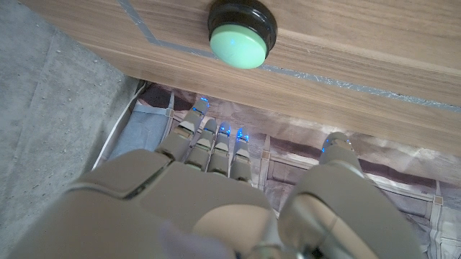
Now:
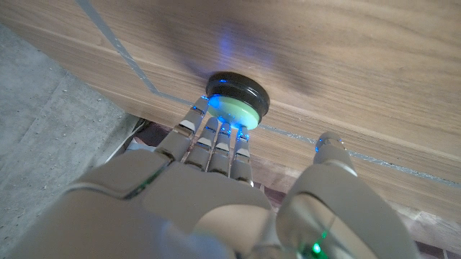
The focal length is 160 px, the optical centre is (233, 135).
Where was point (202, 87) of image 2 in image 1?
[203, 24]
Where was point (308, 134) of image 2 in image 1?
[316, 69]
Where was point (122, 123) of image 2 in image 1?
[123, 87]
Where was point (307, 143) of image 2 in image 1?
[314, 82]
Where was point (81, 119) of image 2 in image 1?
[82, 82]
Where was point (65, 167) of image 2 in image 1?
[78, 132]
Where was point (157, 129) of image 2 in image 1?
[159, 90]
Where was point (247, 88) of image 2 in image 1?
[253, 11]
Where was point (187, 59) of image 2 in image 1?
out of view
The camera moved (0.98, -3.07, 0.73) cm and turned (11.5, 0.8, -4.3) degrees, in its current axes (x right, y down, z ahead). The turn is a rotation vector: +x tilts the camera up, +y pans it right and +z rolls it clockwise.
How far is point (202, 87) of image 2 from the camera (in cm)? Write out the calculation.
Same point in image 1: (203, 24)
Lens distortion: small, but non-square pixels can throw off triangulation
Depth ≈ 22.6 cm
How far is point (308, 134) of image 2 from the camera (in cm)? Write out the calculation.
Same point in image 1: (316, 69)
Lens distortion: small, but non-square pixels can throw off triangulation
Depth ≈ 25.4 cm
